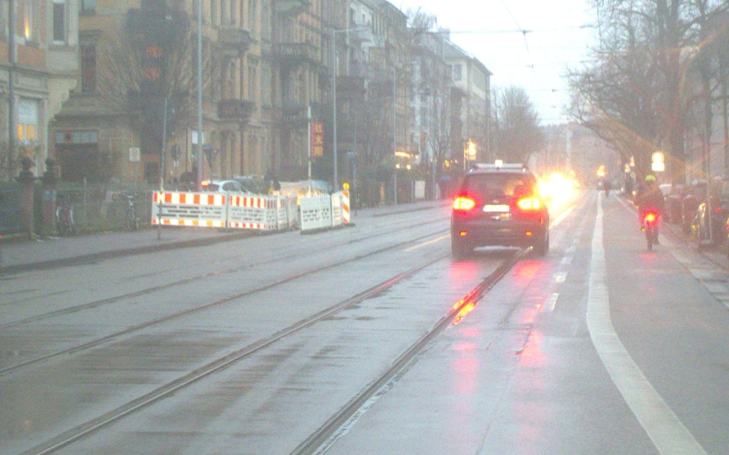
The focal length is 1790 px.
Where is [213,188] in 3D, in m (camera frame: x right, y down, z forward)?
(-4.28, -1.11, 50.85)

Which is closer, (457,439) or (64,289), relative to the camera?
(457,439)

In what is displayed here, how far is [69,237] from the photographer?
136 feet

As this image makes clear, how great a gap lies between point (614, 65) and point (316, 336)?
35.7 meters

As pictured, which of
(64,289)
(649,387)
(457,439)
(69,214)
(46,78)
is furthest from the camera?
(46,78)

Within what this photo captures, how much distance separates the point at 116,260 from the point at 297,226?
698 cm

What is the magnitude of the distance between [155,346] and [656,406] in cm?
3960

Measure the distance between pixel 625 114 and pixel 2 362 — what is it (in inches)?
538

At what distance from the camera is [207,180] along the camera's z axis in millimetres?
50746

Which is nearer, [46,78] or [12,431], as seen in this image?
[12,431]

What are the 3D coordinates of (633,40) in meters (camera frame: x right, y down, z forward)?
(2.39, -1.64, 15.79)

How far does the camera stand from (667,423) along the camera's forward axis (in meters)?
11.2

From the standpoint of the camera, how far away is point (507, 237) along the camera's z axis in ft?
112

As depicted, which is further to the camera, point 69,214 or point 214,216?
point 214,216

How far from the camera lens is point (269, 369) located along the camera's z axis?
50744 mm

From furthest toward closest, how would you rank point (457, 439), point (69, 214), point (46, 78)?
point (46, 78)
point (69, 214)
point (457, 439)

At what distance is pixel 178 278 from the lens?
5081 centimetres

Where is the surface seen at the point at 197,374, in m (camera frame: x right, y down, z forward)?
(-4.73, 4.13, 50.62)

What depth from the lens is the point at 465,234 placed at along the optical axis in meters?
34.2

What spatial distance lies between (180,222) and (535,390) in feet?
127

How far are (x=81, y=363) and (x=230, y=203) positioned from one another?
240 inches

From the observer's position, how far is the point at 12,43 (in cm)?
5585

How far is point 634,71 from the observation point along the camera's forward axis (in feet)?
51.6
